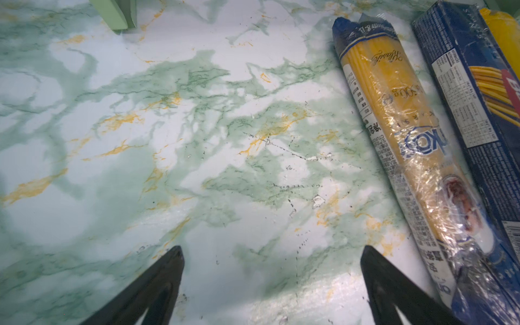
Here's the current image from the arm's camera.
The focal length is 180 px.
In the left-right direction, the Barilla box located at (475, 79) is displaced from the claw by 20.9 centimetres to the right.
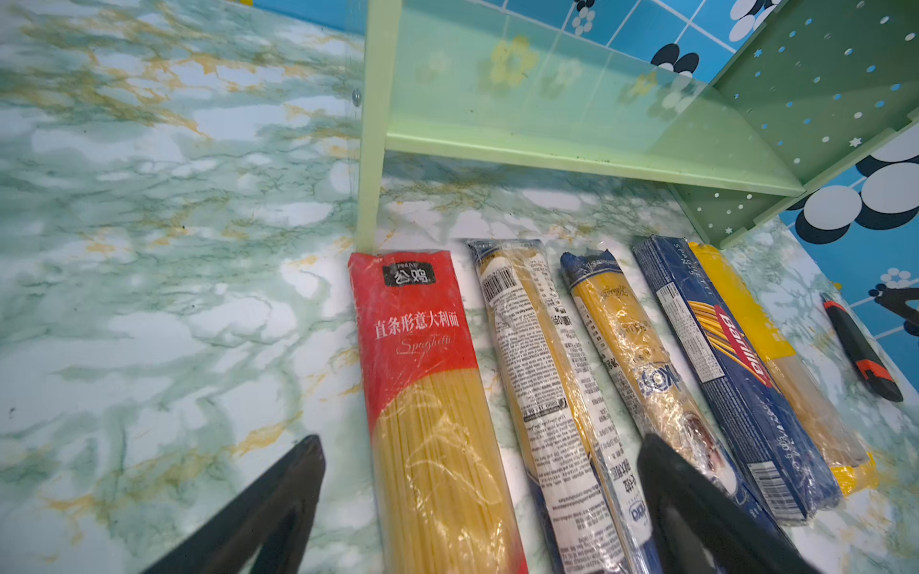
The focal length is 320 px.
In the left-right direction, the Barilla box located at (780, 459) is displaced from the claw by 25.9 centimetres to the right.
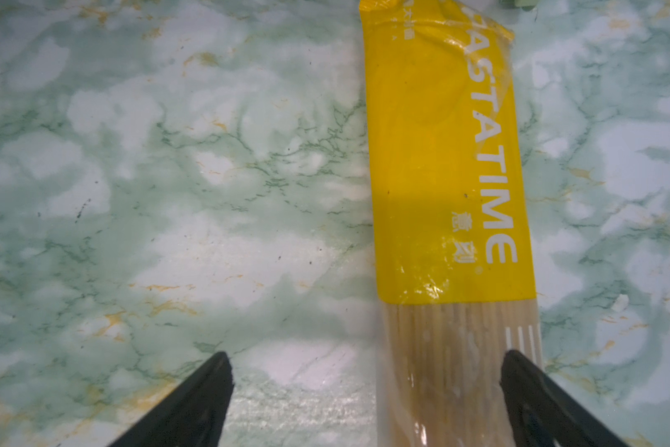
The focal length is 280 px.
In the left-right direction, the yellow plastic bag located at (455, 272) is displaced from the claw by 4.1 centimetres to the right.
